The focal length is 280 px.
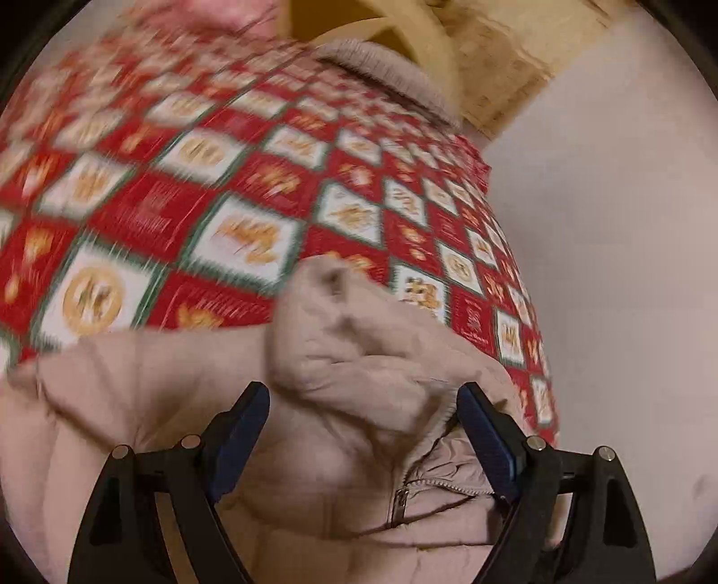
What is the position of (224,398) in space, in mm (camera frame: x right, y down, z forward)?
(-74, 48, 130)

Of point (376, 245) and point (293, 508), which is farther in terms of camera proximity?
point (376, 245)

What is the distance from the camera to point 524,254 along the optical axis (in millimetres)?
1426

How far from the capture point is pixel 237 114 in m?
0.282

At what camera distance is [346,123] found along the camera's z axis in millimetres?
443

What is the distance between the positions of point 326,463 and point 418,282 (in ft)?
0.724

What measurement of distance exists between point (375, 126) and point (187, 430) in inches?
25.25

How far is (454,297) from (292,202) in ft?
0.728

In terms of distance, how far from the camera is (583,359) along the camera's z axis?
0.963 meters

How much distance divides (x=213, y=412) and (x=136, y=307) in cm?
8.7

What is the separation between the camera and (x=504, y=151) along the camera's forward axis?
1309 millimetres

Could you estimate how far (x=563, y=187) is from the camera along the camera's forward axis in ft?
3.933

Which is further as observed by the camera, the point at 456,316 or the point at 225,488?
the point at 456,316

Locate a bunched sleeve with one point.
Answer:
(350, 341)

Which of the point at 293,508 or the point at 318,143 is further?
the point at 318,143

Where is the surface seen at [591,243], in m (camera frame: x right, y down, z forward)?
(1.182, -0.333, 1.016)

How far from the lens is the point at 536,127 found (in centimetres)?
112.2

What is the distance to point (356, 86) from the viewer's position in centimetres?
68.0
